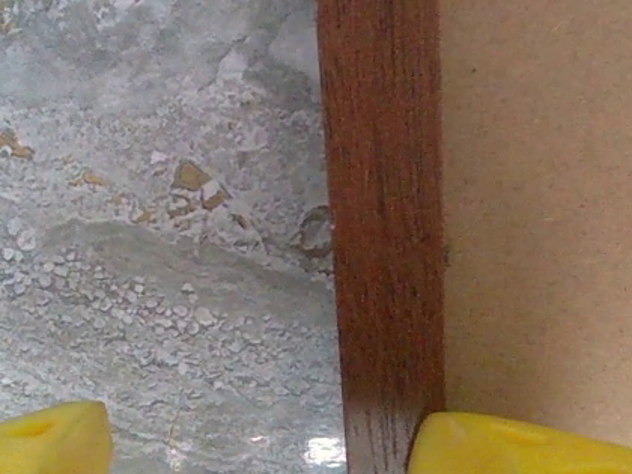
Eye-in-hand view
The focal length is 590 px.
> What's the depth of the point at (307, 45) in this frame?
The depth is 3.4 inches.
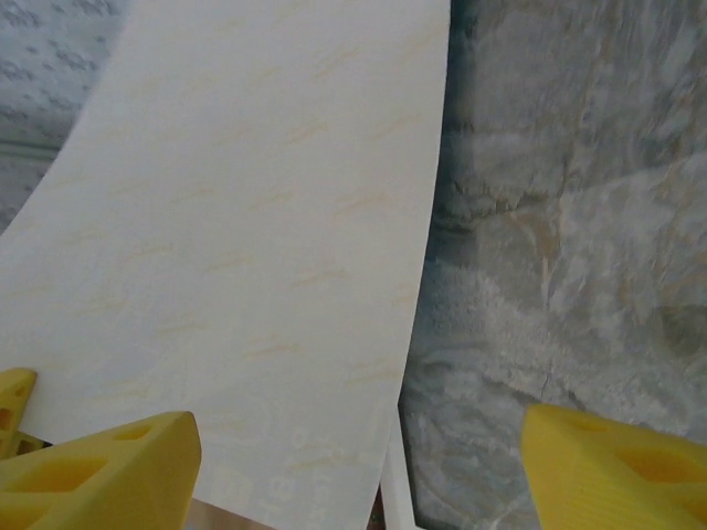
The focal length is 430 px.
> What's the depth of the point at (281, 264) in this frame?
The depth is 9.3 inches.
